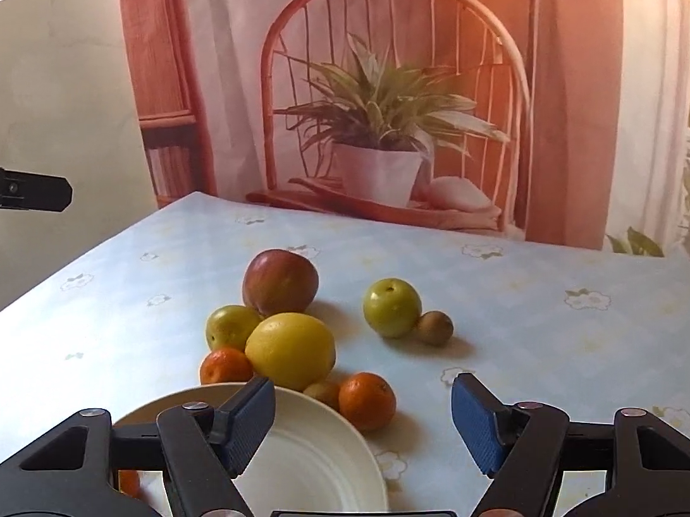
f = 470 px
Check whether the green fruit located at column 393, row 305 measures more than 12 cm from side to side.
A: Yes
B: No
B: No
Say the depth of the big yellow citrus fruit located at column 291, row 348.
A: 76 cm
B: 49 cm
C: 31 cm
D: 20 cm
C: 31 cm
Tell me the distance from the camera to the cream plate.
A: 6 cm
B: 12 cm
C: 27 cm
C: 27 cm
Which of these is closer to the viewer: the red apple or the tangerine located at column 365, row 394?
A: the tangerine
B: the red apple
A: the tangerine
